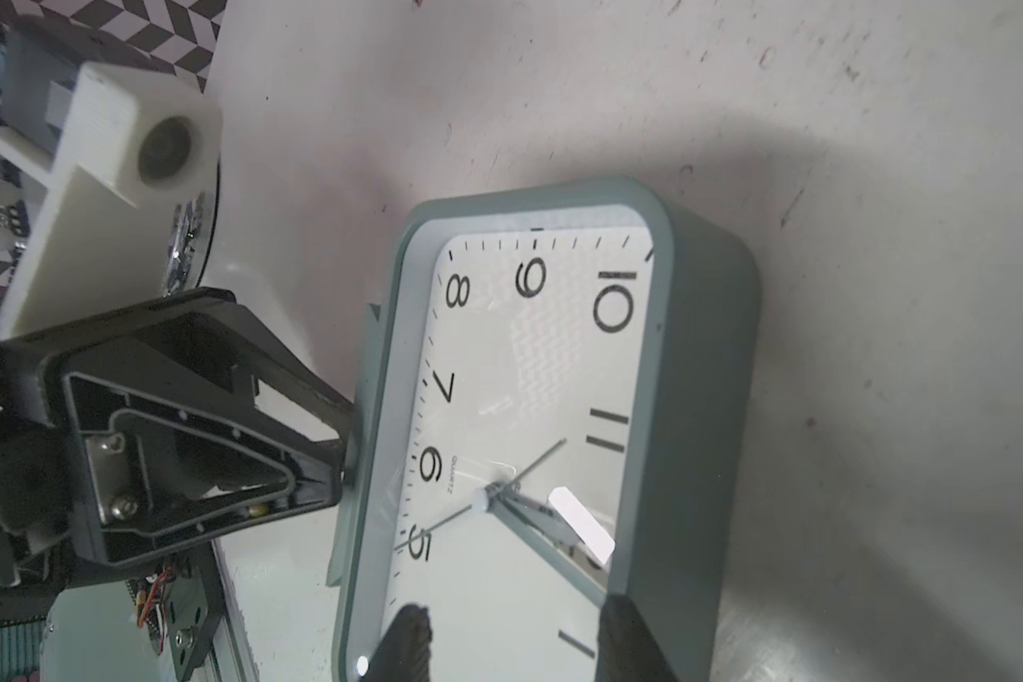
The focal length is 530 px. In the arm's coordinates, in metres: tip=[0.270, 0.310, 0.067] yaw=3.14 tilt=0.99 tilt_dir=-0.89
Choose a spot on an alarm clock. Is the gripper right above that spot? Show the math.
Alarm clock: at (521, 410)
Going straight down, the gripper lands at: (650, 588)
Error right in the image ≈ -0.021 m
Error up in the image ≈ 0.041 m
Image right, in the arm's axes = (cos(yaw), sin(yaw)) = (cos(3.14), sin(3.14)) = (-1.000, 0.002)
Image up, in the arm's axes = (-sin(yaw), cos(yaw)) = (-0.002, -1.000)
Move = error right × image right + error up × image up = -0.021 × (-1.000, 0.002) + 0.041 × (-0.002, -1.000) = (0.021, -0.041) m
New position = tip + move = (0.270, 0.310) + (0.021, -0.041) = (0.291, 0.269) m
Length of the move = √(0.021² + (-0.041)²) = 0.046 m
Lined up (within 0.02 m)? 0.046 ≥ 0.02, so no
